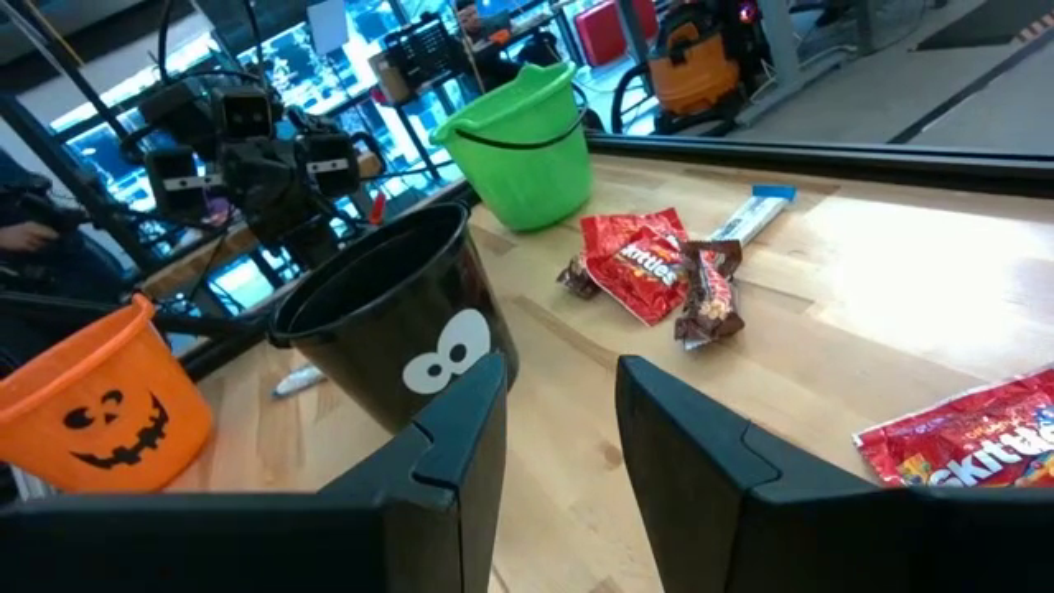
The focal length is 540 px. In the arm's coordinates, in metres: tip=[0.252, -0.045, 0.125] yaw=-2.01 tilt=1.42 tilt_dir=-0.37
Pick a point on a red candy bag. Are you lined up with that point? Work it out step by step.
Red candy bag: pixel (975, 442)
Where the gripper would land if it went straight down: below the picture
Offset right in the picture ≈ 0.111 m
Offset up in the picture ≈ 0.055 m
Picture right, in the arm's axes = (cos(yaw), sin(yaw)) = (cos(-2.01), sin(-2.01)) = (-0.425, -0.905)
Picture up, in the arm's axes = (-sin(yaw), cos(yaw)) = (0.905, -0.425)
Move = offset right × picture right + offset up × picture up = 0.111 × (-0.425, -0.905) + 0.055 × (0.905, -0.425) = (0.003, -0.124) m
New position = tip + move = (0.252, -0.045) + (0.003, -0.124) = (0.255, -0.169) m
Distance to move = √(0.003² + (-0.124)²) = 0.124 m
Lined up (within 0.02 m)? 0.124 ≥ 0.02, so no
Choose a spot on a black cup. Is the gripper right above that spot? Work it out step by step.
Black cup: pixel (389, 318)
Where the gripper would land if it went straight down: below the picture
Offset right in the picture ≈ -0.116 m
Offset up in the picture ≈ 0.167 m
Picture right, in the arm's axes = (cos(yaw), sin(yaw)) = (cos(-2.01), sin(-2.01)) = (-0.425, -0.905)
Picture up, in the arm's axes = (-sin(yaw), cos(yaw)) = (0.905, -0.425)
Move = offset right × picture right + offset up × picture up = -0.116 × (-0.425, -0.905) + 0.167 × (0.905, -0.425) = (0.200, 0.034) m
New position = tip + move = (0.252, -0.045) + (0.200, 0.034) = (0.452, -0.011) m
Distance to move = √(0.200² + 0.034²) = 0.203 m
Lined up (within 0.02 m)? 0.203 ≥ 0.02, so no
